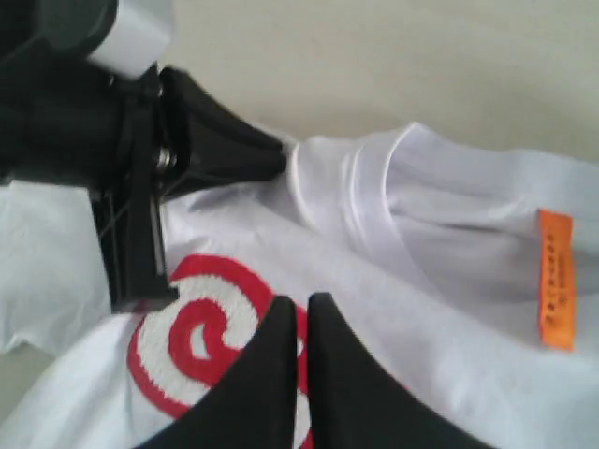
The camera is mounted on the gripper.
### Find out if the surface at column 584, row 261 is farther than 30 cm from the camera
No.

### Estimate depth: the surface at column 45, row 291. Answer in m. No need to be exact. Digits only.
0.29

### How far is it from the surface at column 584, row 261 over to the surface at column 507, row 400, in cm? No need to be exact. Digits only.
7

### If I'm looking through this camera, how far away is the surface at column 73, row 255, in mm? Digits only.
288

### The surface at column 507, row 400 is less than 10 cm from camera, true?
No.

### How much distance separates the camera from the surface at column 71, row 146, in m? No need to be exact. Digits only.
0.17

